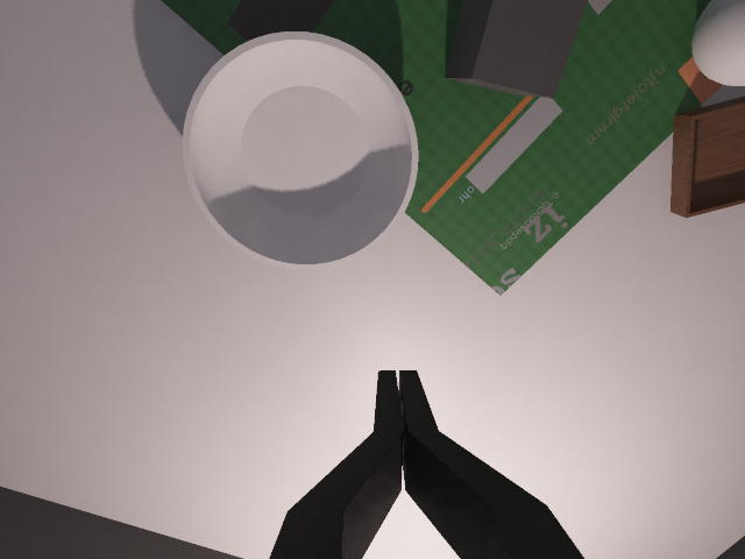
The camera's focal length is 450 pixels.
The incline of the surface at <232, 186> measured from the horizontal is 36°.
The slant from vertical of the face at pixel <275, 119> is 90°.
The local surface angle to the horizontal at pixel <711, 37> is 81°.
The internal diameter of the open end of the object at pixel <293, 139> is 6 inches.
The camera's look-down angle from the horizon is 65°.
